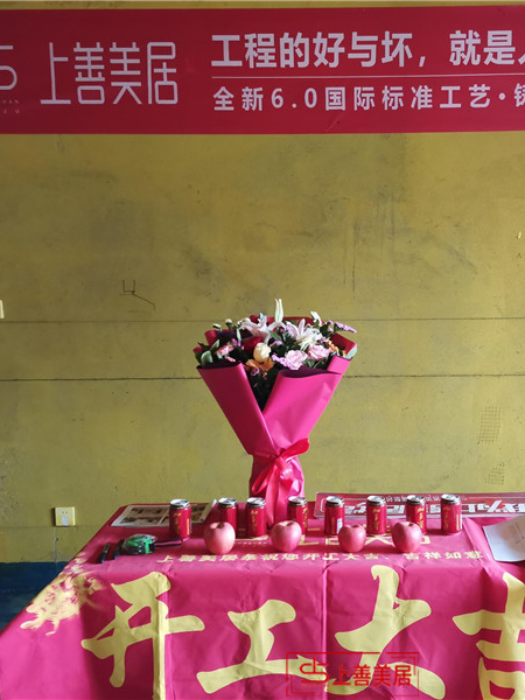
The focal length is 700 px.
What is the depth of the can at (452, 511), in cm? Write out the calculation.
Edge pixels: (450, 494), (451, 534)
Real size ~ 13.0 cm
Size in the image = sqrt((451 - 450)**2 + (534 - 494)**2) = 40 px
Distance = focal length * real size / size in the image = 700 * 13.0 / 40 = 227.5 cm
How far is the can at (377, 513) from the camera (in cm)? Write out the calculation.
Edge pixels: (375, 495), (376, 535)
Real size ~ 12.9 cm
Size in the image = sqrt((376 - 375)**2 + (535 - 495)**2) = 40 px
Distance = focal length * real size / size in the image = 700 * 12.9 / 40 = 225.8 cm
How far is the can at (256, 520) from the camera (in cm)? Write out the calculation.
Edge pixels: (255, 497), (257, 537)
Real size ~ 13.2 cm
Size in the image = sqrt((257 - 255)**2 + (537 - 497)**2) = 40 px
Distance = focal length * real size / size in the image = 700 * 13.2 / 40 = 231.0 cm
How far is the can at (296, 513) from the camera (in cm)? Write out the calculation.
Edge pixels: (303, 496), (303, 534)
Real size ~ 12.3 cm
Size in the image = 534 - 496 = 38 px
Distance = focal length * real size / size in the image = 700 * 12.3 / 38 = 226.6 cm
